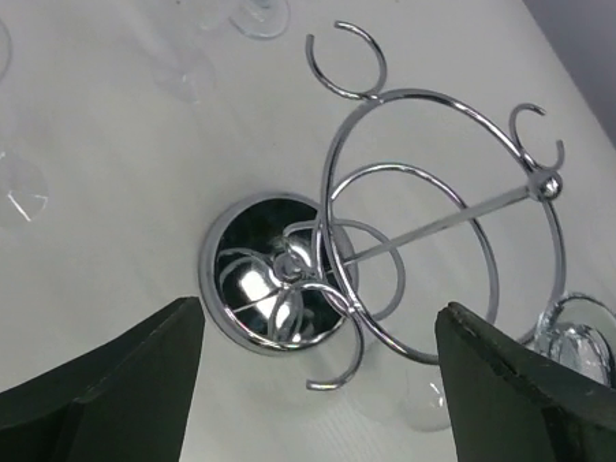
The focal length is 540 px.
- lens-to-rack @ (265, 294) distance: 46.0 cm
- left/right shift for the rack @ (265, 294): 4.3 cm to the left
